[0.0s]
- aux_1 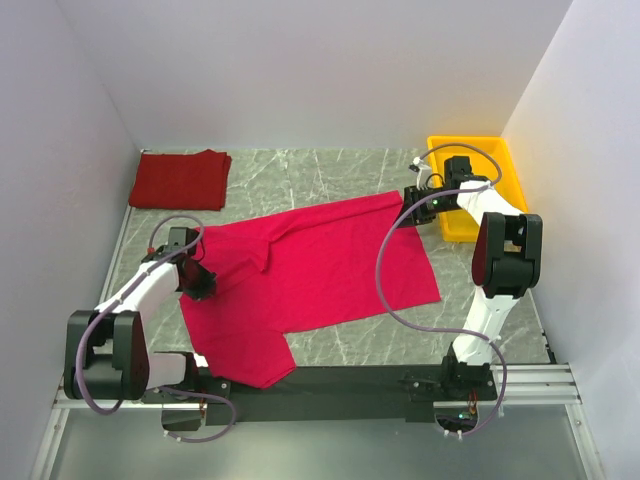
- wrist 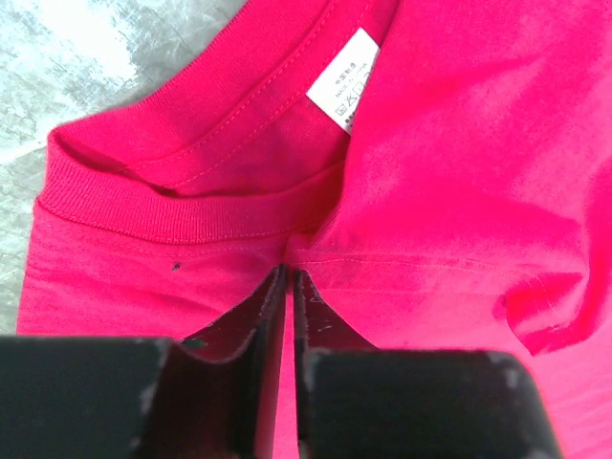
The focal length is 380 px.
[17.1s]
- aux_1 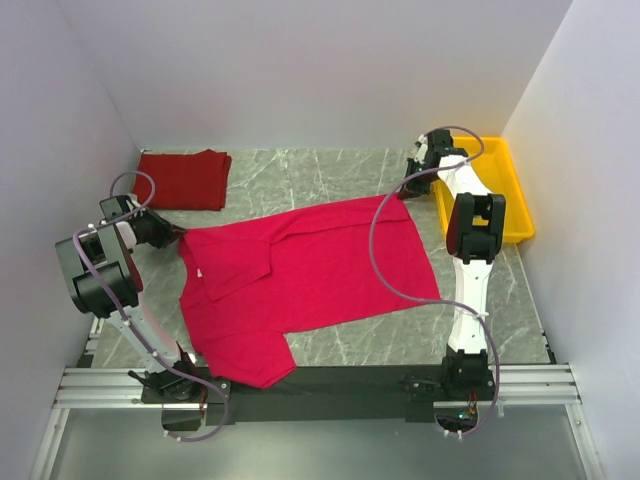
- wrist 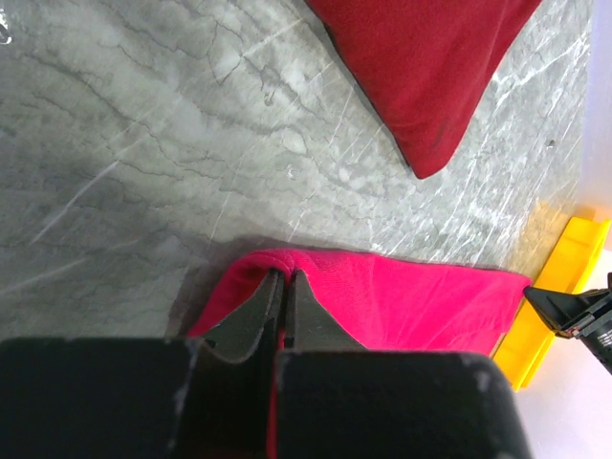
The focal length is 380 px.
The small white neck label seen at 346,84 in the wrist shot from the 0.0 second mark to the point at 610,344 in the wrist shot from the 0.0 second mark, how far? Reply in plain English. The distance separating the small white neck label seen at 346,84 in the wrist shot from the 0.0 second mark and the point at 610,344 in the wrist shot from the 0.0 second mark is roughly 29.4 cm.
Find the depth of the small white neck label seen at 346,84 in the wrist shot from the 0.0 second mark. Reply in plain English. The distance from the camera to the small white neck label seen at 346,84 in the wrist shot from the 0.0 second mark is 11.6 cm.
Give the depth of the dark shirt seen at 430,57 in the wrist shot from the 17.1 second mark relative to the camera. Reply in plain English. The dark shirt seen at 430,57 in the wrist shot from the 17.1 second mark lies at roughly 15.2 cm from the camera.
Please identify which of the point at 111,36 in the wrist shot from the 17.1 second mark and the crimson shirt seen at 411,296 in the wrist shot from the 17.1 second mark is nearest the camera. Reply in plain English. Of the point at 111,36 in the wrist shot from the 17.1 second mark and the crimson shirt seen at 411,296 in the wrist shot from the 17.1 second mark, the lower depth value goes to the point at 111,36 in the wrist shot from the 17.1 second mark.
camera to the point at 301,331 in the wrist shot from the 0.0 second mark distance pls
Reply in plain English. Relative to the camera, the point at 301,331 in the wrist shot from the 0.0 second mark sits at a depth of 8.5 cm.
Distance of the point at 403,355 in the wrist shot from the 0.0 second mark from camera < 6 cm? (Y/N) Y.
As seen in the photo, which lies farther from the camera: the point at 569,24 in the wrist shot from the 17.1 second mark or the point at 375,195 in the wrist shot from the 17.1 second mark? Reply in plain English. Between the point at 569,24 in the wrist shot from the 17.1 second mark and the point at 375,195 in the wrist shot from the 17.1 second mark, the greater distance from the camera belongs to the point at 569,24 in the wrist shot from the 17.1 second mark.
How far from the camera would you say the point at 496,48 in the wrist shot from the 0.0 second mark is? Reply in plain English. The point at 496,48 in the wrist shot from the 0.0 second mark has a depth from the camera of 11.8 cm.
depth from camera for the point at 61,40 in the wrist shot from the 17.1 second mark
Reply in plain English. The depth of the point at 61,40 in the wrist shot from the 17.1 second mark is 8.9 cm.
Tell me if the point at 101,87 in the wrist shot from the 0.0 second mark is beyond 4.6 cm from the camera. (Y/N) Y.
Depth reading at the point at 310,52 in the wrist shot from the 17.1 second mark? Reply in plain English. The camera sees the point at 310,52 in the wrist shot from the 17.1 second mark at a depth of 14.1 cm.
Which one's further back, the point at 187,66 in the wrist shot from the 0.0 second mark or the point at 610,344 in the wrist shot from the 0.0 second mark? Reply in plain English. When the point at 187,66 in the wrist shot from the 0.0 second mark and the point at 610,344 in the wrist shot from the 0.0 second mark are compared by camera distance, the farther is the point at 610,344 in the wrist shot from the 0.0 second mark.
